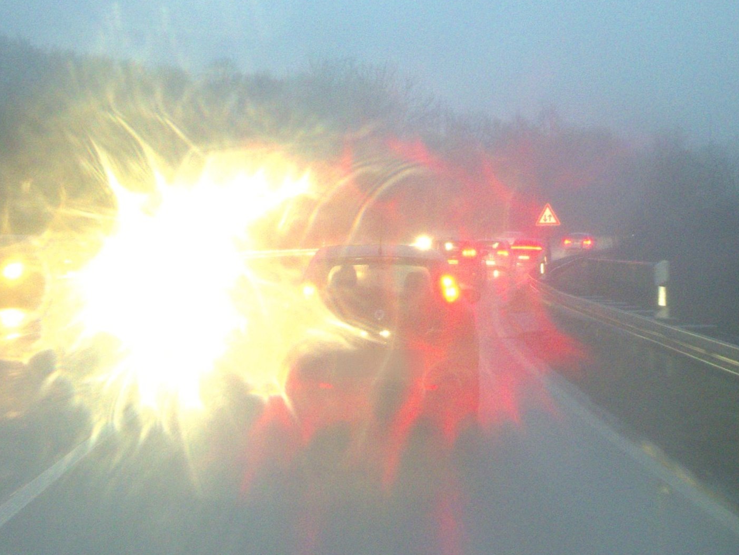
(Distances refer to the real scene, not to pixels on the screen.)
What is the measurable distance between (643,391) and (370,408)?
4.37 m

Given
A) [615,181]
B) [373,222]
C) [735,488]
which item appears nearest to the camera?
[735,488]

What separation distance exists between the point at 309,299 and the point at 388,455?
1.32 meters

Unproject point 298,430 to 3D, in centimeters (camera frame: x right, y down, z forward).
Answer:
(-53, 114, 1362)

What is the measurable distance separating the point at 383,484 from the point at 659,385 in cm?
457

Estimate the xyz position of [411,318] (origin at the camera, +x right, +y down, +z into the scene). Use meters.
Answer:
(0.31, 0.31, 13.70)

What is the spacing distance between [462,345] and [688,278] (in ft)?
14.2

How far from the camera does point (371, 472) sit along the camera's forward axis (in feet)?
44.5

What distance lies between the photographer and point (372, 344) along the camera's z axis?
539 inches

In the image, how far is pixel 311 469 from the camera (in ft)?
44.5

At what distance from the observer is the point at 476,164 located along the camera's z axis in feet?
199

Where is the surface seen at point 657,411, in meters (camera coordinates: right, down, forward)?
(2.42, 1.11, 15.25)

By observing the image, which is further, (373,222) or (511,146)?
(511,146)

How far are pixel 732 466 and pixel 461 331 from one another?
2.74 m

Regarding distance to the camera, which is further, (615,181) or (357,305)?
(615,181)

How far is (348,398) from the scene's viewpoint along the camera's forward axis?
13.7 meters

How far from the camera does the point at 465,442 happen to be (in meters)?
13.6

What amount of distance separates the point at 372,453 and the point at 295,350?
37.8 inches

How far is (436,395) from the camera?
13.7 metres

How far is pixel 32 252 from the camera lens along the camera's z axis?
1505 inches

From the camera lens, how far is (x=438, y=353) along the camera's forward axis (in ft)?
44.8

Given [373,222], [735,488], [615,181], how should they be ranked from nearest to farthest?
[735,488] → [373,222] → [615,181]
